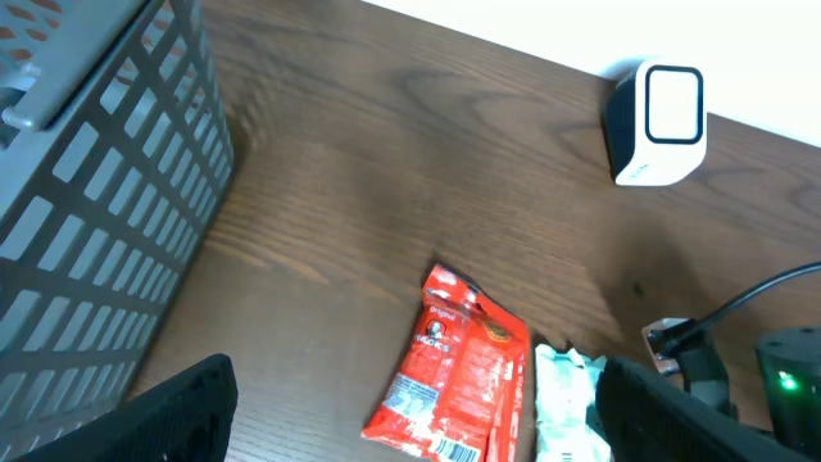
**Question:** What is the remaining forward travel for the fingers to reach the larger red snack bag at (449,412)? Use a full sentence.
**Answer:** The forward offset of the larger red snack bag at (449,412) from the gripper's fingertips along the approach axis is 185 millimetres.

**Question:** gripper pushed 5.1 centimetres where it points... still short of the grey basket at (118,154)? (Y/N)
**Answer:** Y

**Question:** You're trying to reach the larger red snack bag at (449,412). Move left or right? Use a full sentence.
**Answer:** Relative to the gripper, the larger red snack bag at (449,412) is on the right.

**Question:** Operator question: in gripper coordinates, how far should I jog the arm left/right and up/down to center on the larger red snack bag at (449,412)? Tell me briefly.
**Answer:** You'd move 32 millimetres right and 229 millimetres down.

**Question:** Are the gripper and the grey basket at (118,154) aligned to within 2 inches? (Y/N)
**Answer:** N

